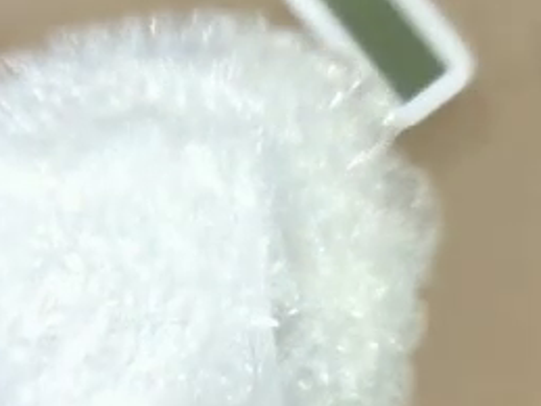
Please report the distance between the lens and the surface at (99, 394). Give it in inches. No need to be exact. Answer: 4 inches
depth check: the surface at (479, 103) vs the surface at (230, 285), which is farther Answer: The surface at (479, 103)
The surface at (381, 34): more than 10 inches from the lens or not? Answer: Yes
Guess how far the surface at (103, 363) is from the lens. Give it in inches. No need to be exact. Answer: 4 inches
